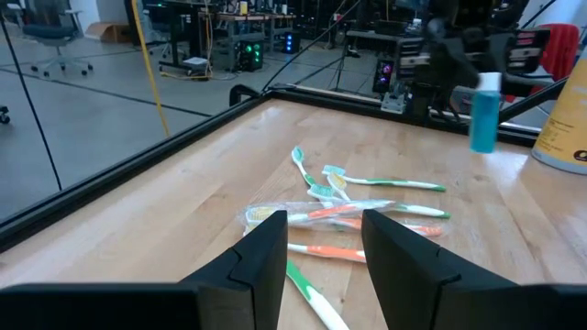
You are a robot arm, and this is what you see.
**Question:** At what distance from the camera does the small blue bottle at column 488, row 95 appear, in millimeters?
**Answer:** 330

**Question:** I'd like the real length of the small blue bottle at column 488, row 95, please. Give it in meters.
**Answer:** 0.09

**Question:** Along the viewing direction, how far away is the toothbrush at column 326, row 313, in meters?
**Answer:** 0.24

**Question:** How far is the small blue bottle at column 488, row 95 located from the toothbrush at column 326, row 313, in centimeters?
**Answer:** 29

